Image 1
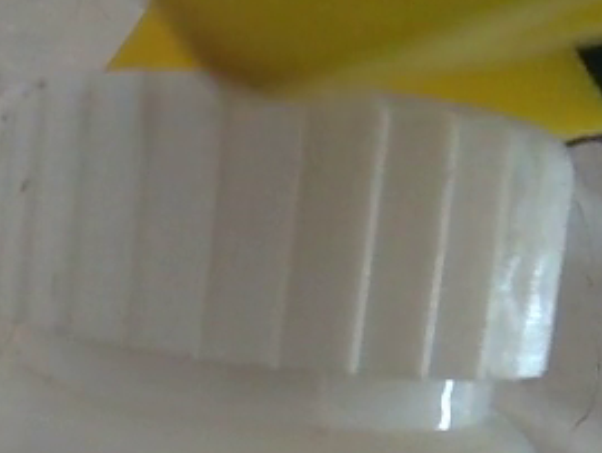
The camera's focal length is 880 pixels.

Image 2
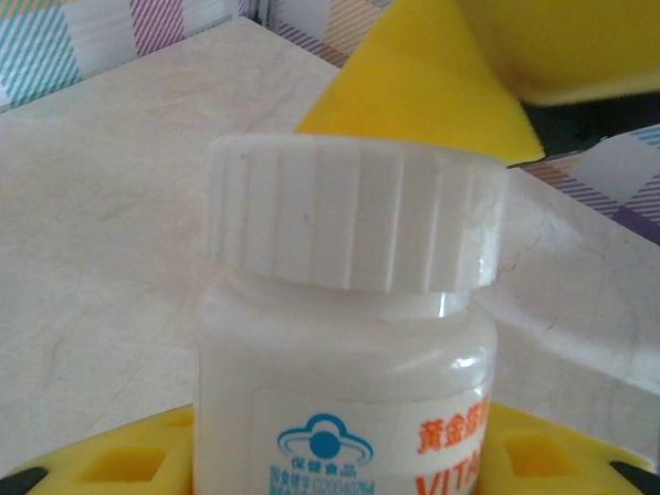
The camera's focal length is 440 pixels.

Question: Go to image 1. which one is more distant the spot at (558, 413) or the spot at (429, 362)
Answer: The spot at (558, 413).

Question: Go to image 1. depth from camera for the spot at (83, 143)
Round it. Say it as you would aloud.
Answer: Two inches.

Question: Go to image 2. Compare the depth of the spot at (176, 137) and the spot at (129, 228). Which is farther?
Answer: The spot at (176, 137).

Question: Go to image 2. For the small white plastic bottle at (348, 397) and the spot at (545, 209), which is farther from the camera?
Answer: The spot at (545, 209).

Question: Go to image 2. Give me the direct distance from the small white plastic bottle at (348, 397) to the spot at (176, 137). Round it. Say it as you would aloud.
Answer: Nineteen inches.

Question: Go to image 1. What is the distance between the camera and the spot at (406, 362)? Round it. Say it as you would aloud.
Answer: Two inches.

